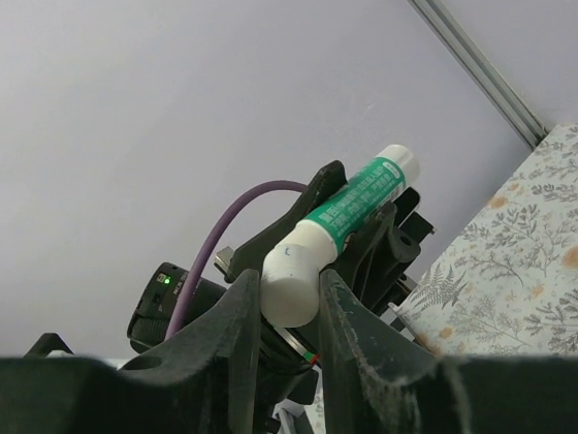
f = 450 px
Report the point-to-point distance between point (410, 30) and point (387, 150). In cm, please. 69.3 centimetres.
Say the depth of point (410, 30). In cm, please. 78.8 centimetres.
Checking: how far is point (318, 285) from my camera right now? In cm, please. 14.1 centimetres.
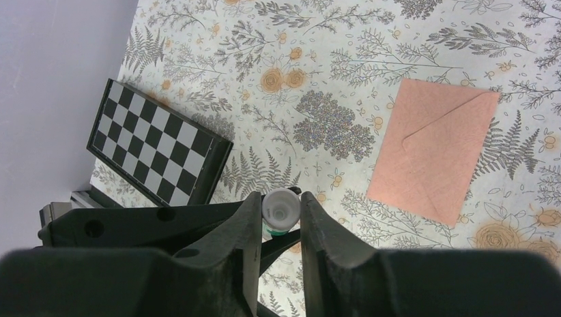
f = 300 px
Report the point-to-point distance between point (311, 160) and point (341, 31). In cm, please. 19.0 centimetres.
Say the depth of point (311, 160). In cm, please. 43.5 centimetres.
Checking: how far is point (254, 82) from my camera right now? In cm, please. 48.5 centimetres.
